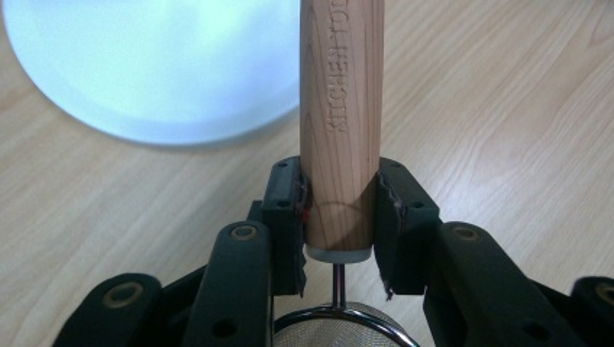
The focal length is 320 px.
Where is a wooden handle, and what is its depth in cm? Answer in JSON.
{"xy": [341, 138], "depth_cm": 8.7}
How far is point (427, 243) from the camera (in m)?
0.076
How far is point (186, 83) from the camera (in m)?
0.176
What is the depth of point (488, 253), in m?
0.064
